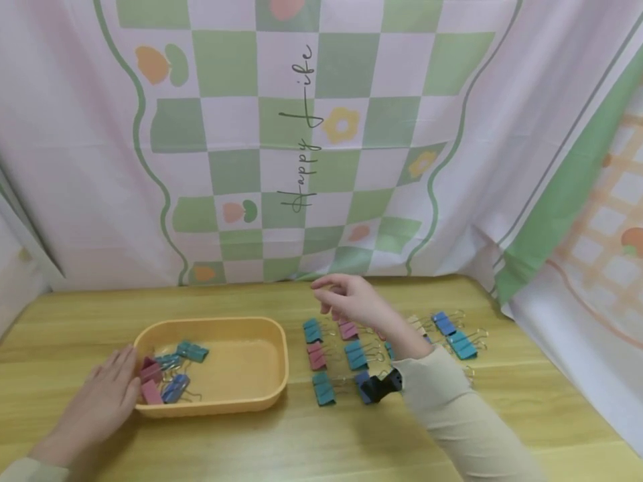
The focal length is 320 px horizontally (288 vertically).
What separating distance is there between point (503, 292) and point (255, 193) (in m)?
0.549

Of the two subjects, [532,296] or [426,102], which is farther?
[532,296]

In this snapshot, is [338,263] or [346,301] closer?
[346,301]

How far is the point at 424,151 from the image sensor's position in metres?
0.587

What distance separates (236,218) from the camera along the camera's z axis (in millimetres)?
588

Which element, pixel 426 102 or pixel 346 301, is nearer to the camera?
pixel 346 301

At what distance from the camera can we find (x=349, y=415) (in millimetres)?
496

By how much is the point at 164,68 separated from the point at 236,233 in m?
0.315

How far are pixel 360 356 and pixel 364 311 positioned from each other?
218 mm

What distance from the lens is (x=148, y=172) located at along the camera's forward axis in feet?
1.643

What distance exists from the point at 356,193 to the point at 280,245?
0.188m

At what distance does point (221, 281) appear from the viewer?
2.324 feet

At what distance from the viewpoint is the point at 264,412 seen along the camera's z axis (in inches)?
19.00

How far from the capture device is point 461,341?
0.627m

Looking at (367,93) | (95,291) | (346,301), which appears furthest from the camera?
(95,291)

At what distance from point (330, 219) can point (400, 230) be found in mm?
156

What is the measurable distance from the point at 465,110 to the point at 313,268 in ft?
1.453

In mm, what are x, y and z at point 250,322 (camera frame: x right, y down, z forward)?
(-135, 171, 596)

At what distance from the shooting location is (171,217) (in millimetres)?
562

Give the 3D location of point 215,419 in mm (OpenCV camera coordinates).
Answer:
(-158, 295, 462)

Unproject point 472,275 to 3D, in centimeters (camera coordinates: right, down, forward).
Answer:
(36.1, 9.3, 81.3)

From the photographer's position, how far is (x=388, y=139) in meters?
0.538

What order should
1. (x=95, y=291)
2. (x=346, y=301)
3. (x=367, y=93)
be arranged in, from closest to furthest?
(x=346, y=301), (x=367, y=93), (x=95, y=291)
